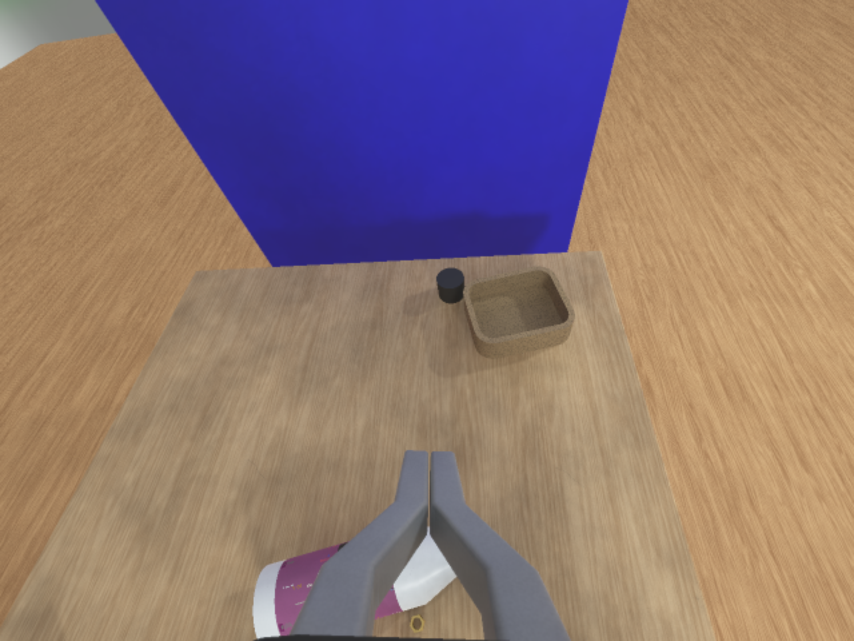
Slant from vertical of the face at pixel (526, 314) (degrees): 90
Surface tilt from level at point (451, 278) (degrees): 0
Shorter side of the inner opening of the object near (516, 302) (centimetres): 7.6
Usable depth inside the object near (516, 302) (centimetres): 2.6
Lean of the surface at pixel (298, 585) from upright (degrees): 80
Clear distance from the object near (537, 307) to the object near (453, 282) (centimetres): 0.8
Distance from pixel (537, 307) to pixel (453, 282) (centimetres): 10.0
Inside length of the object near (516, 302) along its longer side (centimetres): 9.3
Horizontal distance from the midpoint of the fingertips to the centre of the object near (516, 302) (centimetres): 22.2
